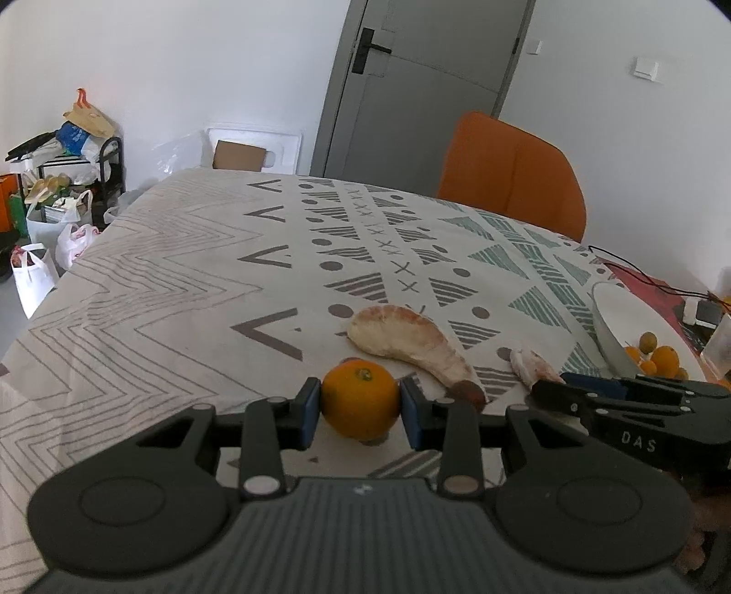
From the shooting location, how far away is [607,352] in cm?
26.2

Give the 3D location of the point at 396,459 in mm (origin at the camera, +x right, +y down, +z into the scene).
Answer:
(18, 80, 164)

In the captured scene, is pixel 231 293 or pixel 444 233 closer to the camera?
pixel 231 293

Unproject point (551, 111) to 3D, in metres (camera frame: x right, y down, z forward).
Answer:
(0.824, -0.850, 1.144)

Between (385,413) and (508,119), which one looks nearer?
(385,413)

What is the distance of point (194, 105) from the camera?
1248 millimetres

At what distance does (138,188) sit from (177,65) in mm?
654

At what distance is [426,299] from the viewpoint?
0.915ft

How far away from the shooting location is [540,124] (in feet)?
4.012

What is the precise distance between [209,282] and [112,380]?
0.104 meters

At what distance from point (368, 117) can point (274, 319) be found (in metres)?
1.529

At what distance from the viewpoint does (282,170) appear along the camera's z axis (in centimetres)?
152.3

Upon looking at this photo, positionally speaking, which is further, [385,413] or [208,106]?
[208,106]

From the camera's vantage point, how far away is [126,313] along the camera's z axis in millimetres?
184

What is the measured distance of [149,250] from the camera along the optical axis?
24.1cm

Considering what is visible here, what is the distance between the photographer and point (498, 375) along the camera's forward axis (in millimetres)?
230

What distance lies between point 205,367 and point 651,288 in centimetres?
83.1

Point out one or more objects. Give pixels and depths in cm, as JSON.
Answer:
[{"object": "small round orange", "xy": [361, 397], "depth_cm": 13.5}]
